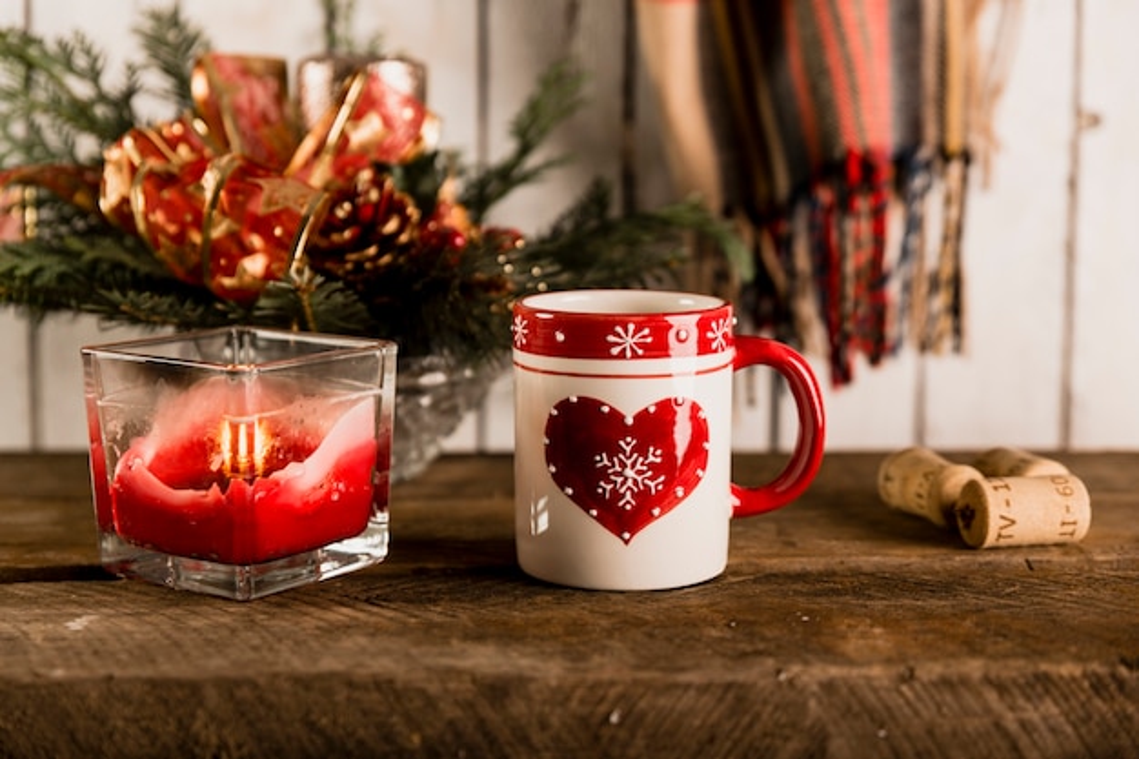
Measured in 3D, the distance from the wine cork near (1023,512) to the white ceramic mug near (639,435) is 161 mm.
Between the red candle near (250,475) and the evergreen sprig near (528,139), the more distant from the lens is the evergreen sprig.
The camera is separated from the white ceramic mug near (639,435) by 691 mm.
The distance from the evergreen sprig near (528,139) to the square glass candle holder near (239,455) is 314 mm.
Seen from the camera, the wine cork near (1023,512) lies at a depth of 756 mm.
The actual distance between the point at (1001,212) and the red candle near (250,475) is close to 512 mm.
